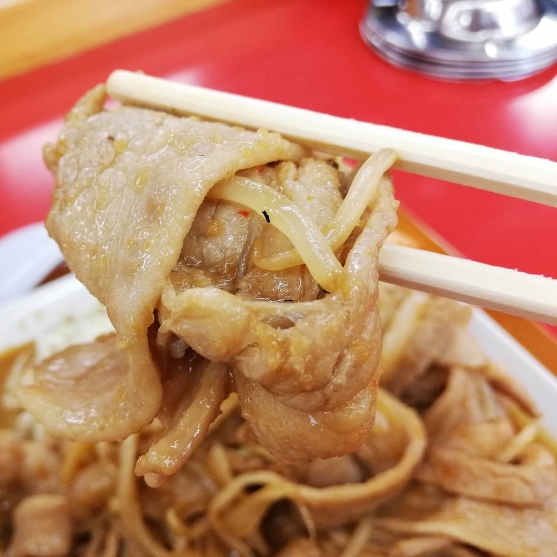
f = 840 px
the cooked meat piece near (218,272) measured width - 71 millimetres
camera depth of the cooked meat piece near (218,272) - 140 millimetres
